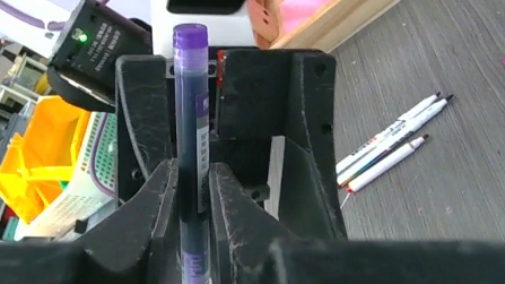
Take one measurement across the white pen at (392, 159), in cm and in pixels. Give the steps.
Physical span: about 8.6 cm
Edges: (347, 190), (427, 136)
Span in the image = sqrt((427 - 347)^2 + (190 - 136)^2) = 97 px
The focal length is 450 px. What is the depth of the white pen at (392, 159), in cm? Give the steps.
Distance from the camera = focal length * physical span / span in the image = 450 * 8.6 / 97 = 39.9 cm
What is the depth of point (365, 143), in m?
0.43
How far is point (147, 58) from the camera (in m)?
0.21
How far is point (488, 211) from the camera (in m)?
0.31
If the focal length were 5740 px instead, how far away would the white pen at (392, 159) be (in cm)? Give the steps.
Distance from the camera = focal length * physical span / span in the image = 5740 * 8.6 / 97 = 508.9 cm
